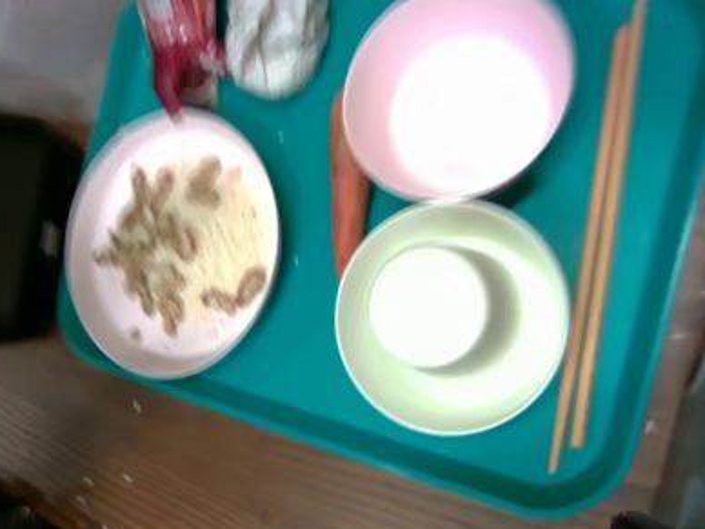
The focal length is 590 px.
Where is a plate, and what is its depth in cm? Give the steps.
Location: (158, 142)
Edges: (159, 376), (188, 109)
Span in pixels = sqrt((188 - 159)**2 + (376 - 109)**2) = 269 px
True span ~ 18.9 cm
Depth = focal length * true span / span in pixels = 590 * 18.9 / 269 = 41.5 cm
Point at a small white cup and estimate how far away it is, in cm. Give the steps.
Location: (429, 289)
Edges: (428, 248), (428, 368)
Span in pixels = 368 - 248 = 120 px
True span ~ 5.4 cm
Depth = focal length * true span / span in pixels = 590 * 5.4 / 120 = 26.6 cm
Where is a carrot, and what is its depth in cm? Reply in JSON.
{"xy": [349, 180], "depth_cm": 35.4}
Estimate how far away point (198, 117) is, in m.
0.41
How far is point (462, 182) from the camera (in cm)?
33.6
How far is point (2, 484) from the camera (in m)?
0.51
